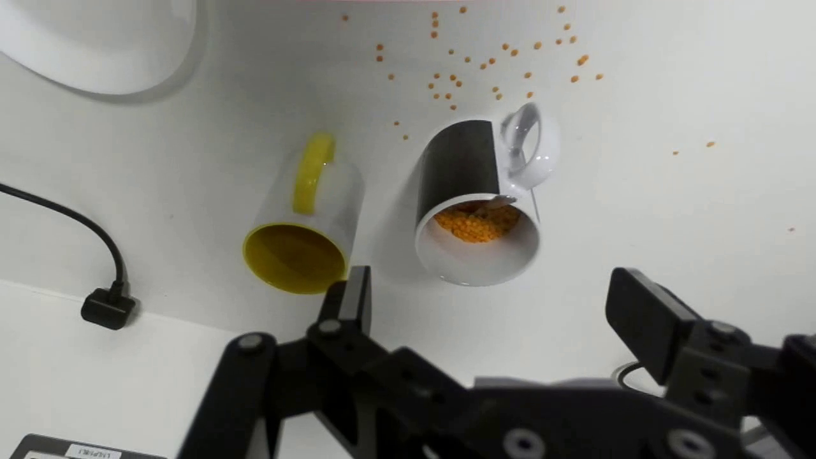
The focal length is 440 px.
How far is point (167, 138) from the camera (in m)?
0.386
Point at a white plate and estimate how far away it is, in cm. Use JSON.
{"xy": [103, 45], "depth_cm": 32.8}
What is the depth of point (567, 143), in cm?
35.9
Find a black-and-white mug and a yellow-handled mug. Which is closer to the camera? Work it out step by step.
Black-and-white mug: at (477, 167), depth ≈ 29.9 cm
Yellow-handled mug: at (298, 243), depth ≈ 35.7 cm
Compare the depths: 29.9 < 35.7
Closer to the camera: black-and-white mug
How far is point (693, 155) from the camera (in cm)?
35.8
